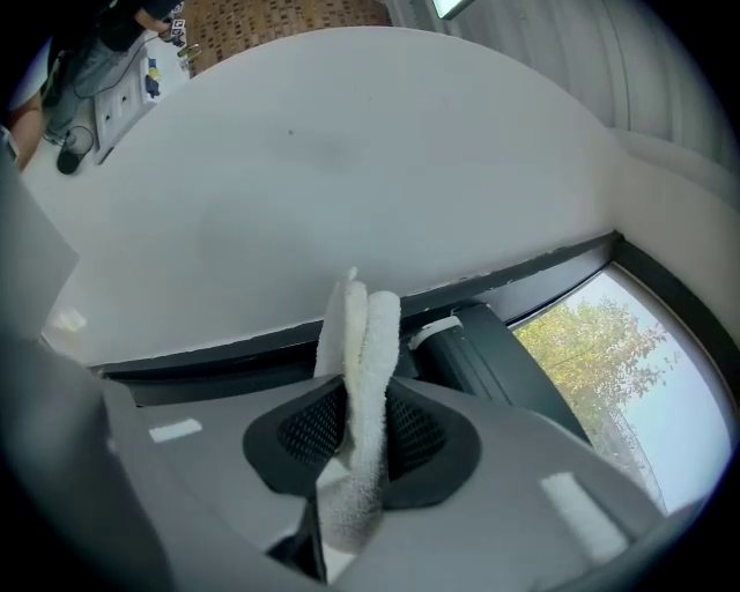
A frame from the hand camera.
Query: Estimate depth: point (421, 176). In cm, please.
Result: Close to 12.8 cm.
Query: Could you tell me how far apart point (257, 341) and point (421, 176) really are? In cm, please.
Result: They're about 22.1 cm apart.
Query: Of point (353, 224) and point (377, 269), which is a longer way from the camera?
Result: I think point (377, 269).
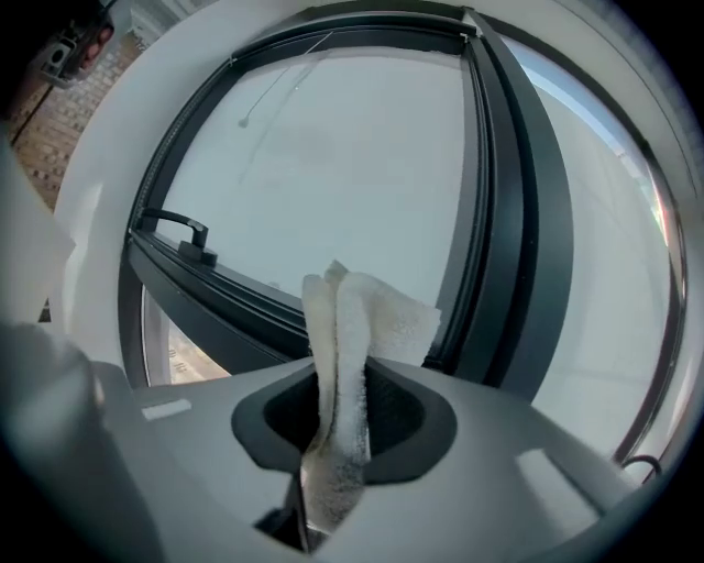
Query: Estimate depth: the cloth at (352, 330). In cm, please.
Result: Close to 10.0 cm.
Query: Could you tell me how far apart point (278, 268) and the cloth at (352, 330) really are? In cm, please.
Result: They're about 16.9 cm apart.
Query: Of point (421, 143) and point (354, 366), which is a longer way from the camera?
Result: I think point (421, 143).
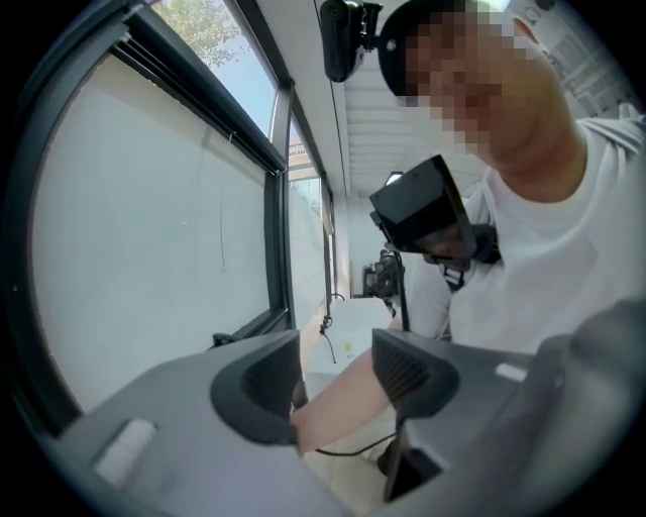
Query: Estimate depth: point (261, 327). In cm, please.
Result: Close to 50.0 cm.
Query: Could you tell me how far apart point (235, 231) and point (361, 166) really are? In cm, please.
Result: They're about 235.2 cm apart.
Query: Of point (393, 388) and point (235, 231), which is a longer way from the camera?
Result: I think point (235, 231).
